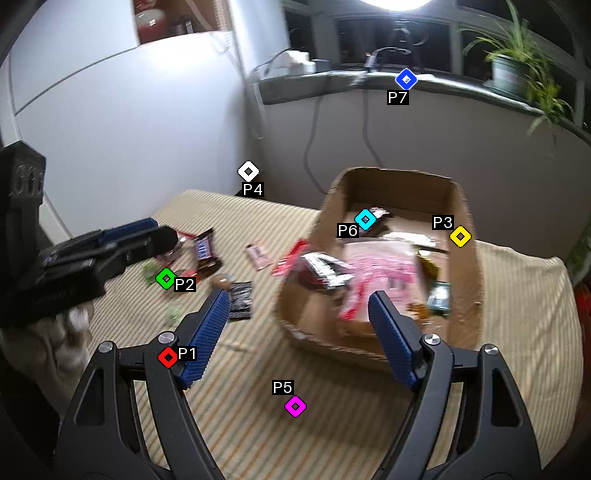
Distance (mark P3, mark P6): 12.8 cm.
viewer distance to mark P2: 30.3 cm.
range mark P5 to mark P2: 25.8 cm.
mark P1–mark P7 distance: 58.5 cm.
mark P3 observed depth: 22.2 cm.
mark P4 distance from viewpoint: 73.8 cm.
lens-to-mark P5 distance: 16.1 cm.
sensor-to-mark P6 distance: 29.2 cm.
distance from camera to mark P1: 6.3 cm.
